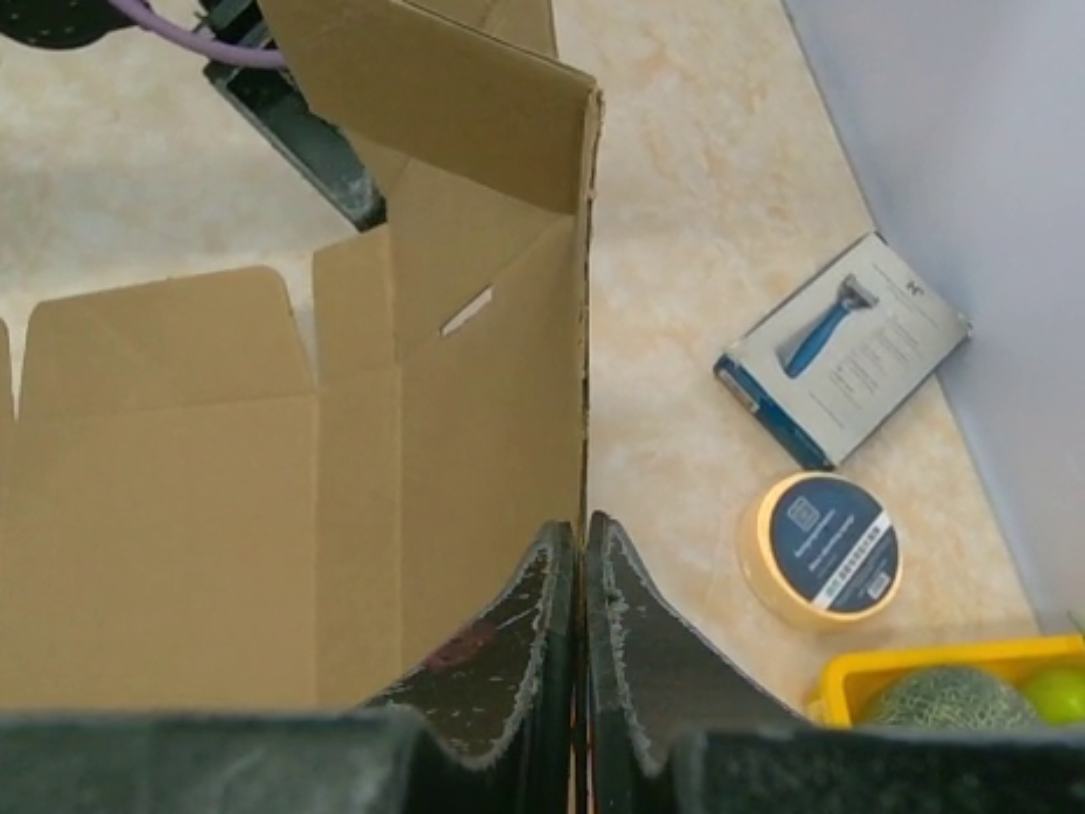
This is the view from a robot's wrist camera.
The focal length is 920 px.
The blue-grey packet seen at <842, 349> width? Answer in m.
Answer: 0.118 meters
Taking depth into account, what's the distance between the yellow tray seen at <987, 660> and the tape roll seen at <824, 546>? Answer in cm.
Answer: 12.4 centimeters
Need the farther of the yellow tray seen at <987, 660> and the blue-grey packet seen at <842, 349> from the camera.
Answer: The blue-grey packet
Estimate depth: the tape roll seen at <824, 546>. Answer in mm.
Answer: 608 millimeters
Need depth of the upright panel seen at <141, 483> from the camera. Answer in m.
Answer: 0.459 meters
